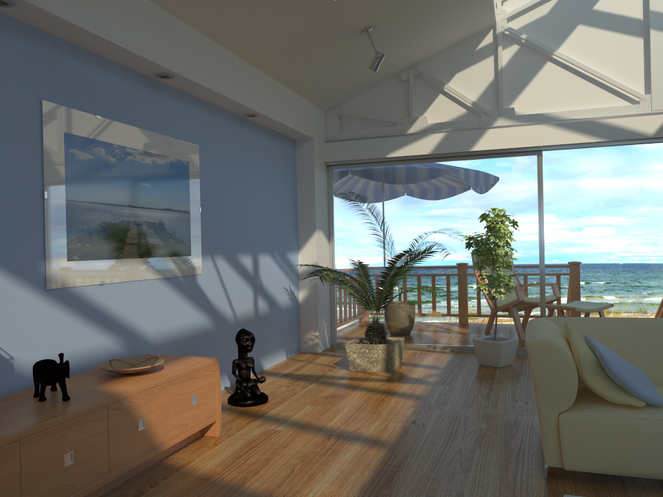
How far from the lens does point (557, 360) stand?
2587mm

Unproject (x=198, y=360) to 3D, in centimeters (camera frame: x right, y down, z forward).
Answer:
(-76, 64, 327)

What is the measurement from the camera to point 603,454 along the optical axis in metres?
2.49

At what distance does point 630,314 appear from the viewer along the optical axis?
36.7ft

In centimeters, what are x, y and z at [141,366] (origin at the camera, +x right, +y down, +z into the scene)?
(-101, 63, 306)

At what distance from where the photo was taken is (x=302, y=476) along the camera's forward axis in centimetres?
273

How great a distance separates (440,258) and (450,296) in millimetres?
402

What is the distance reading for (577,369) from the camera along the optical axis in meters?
2.62

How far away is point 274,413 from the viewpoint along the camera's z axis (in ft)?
12.4

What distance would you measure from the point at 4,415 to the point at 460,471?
2010 mm

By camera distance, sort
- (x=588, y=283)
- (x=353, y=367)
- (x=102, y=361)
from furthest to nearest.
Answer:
(x=588, y=283), (x=353, y=367), (x=102, y=361)

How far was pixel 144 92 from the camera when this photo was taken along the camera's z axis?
360cm

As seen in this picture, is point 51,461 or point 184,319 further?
point 184,319

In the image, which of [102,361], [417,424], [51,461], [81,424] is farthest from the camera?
[417,424]

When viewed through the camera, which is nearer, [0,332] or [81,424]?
[81,424]

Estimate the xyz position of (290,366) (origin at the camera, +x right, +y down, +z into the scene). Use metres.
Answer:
(-0.38, 1.08, 5.25)

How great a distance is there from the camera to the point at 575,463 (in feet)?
8.33

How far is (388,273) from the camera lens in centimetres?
485

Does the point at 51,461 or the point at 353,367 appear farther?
the point at 353,367

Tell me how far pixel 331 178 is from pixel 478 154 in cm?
157

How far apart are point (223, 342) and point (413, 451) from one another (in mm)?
1947

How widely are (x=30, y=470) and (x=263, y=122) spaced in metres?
3.59

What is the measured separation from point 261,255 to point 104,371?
224 centimetres
